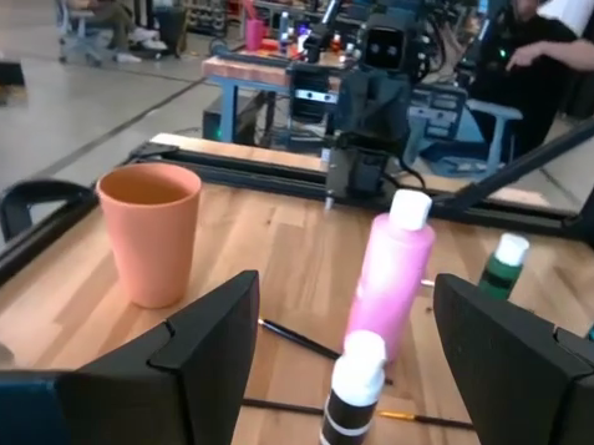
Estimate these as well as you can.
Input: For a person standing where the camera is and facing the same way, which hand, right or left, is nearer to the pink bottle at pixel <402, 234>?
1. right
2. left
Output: 1.
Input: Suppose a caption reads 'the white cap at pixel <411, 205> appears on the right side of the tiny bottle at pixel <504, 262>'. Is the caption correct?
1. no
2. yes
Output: 1.
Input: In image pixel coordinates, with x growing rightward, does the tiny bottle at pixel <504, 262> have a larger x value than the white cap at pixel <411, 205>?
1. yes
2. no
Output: 1.
